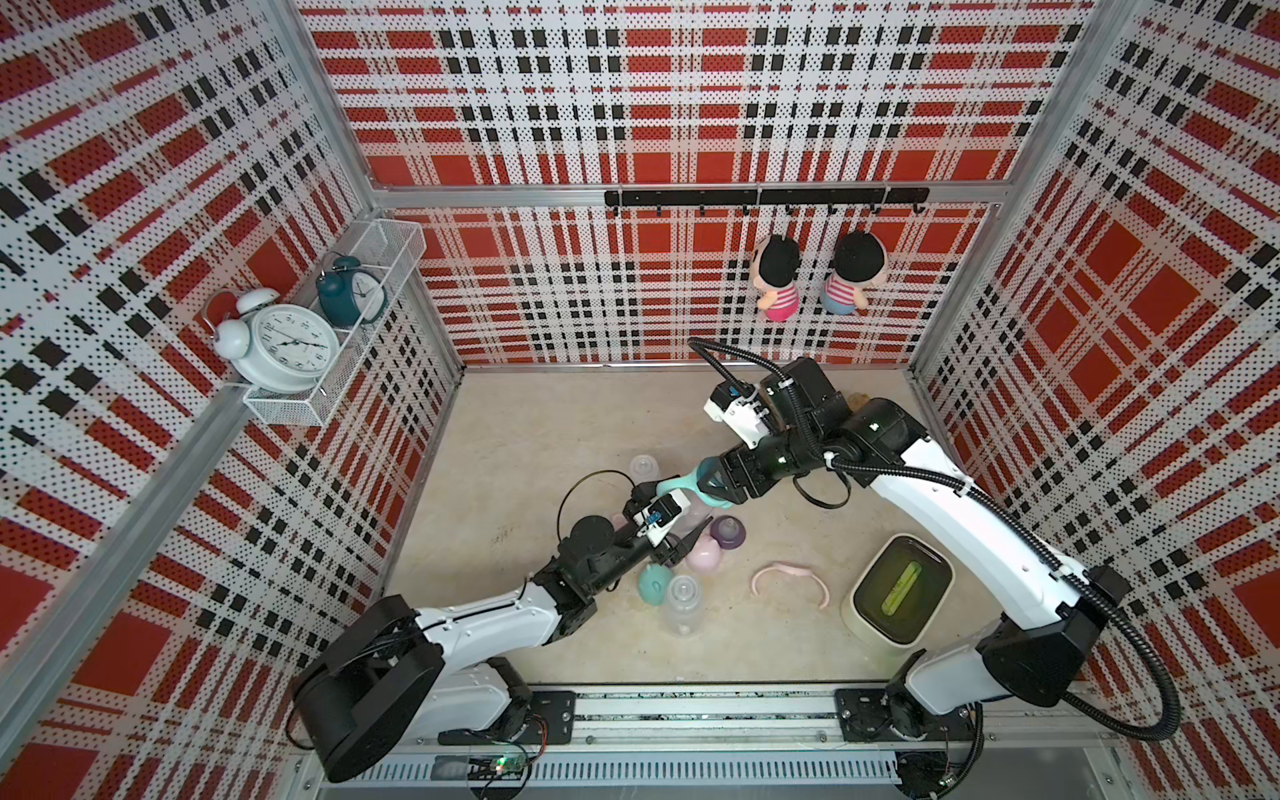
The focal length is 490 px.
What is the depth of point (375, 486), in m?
0.949
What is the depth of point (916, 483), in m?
0.459
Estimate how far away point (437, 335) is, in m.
1.153
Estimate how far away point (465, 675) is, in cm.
59.3
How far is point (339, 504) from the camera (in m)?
0.843
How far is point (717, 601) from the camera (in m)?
0.875
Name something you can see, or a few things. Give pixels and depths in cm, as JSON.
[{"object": "clear baby bottle", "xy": [683, 591], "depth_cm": 74.6}, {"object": "pink bottle handle", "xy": [791, 569], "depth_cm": 84.9}]
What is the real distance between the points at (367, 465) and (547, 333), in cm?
49.6
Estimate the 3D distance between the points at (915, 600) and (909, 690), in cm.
20.2
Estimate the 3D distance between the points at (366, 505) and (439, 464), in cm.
17.4
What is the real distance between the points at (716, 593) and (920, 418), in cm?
65.2
